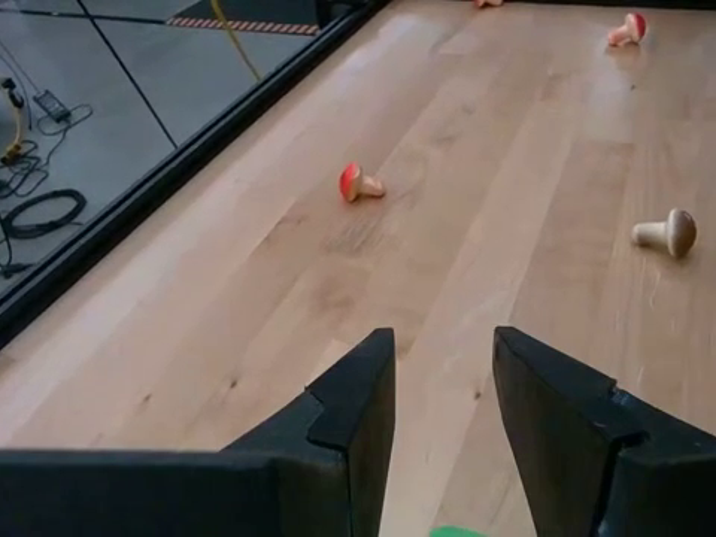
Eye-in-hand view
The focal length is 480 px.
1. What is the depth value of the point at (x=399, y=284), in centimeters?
31.5 centimeters, roughly.
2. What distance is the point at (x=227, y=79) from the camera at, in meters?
Depth: 2.732 meters.
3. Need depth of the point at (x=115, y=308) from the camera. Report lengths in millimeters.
I'd estimate 346 millimeters.
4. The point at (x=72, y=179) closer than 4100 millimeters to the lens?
Yes
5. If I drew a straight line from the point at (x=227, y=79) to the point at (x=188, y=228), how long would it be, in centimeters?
They're about 261.2 centimeters apart.
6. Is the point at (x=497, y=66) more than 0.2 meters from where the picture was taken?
Yes
